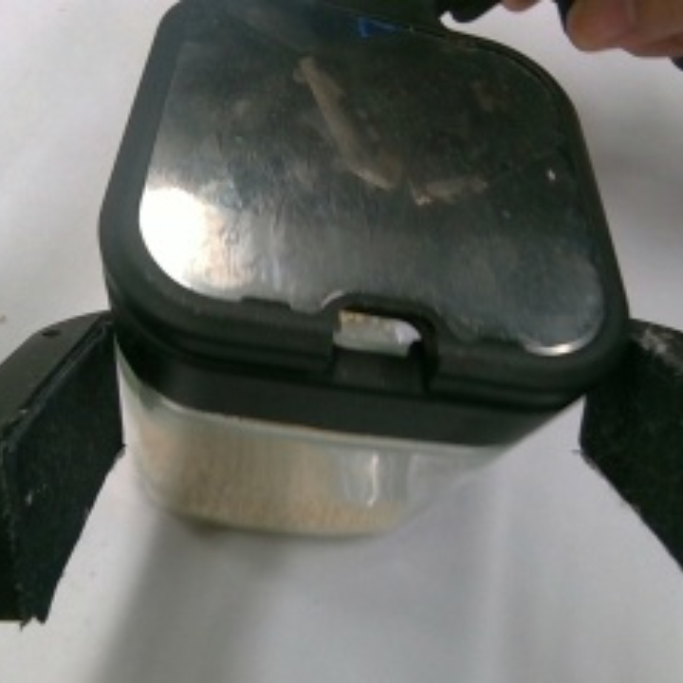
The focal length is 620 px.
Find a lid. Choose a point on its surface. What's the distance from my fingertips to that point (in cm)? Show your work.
Where the fingertips would meet: pixel (345, 352), depth ≈ 11.2 cm
Lid: pixel (351, 206), depth ≈ 9.3 cm
Ahead = object depth − fingertip depth = 9.3 − 11.2 = -1.9 cm
Right of the fingertips ≈ -0.1 cm
Down from the fingertips ≈ -2.2 cm
Distance = √(ahead² + right² + down²) = √((-1.9)² + (-0.1)² + (-2.2)²) = 2.9 cm
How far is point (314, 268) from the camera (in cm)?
8.6
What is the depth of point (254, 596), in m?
0.142
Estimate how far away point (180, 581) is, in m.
0.141
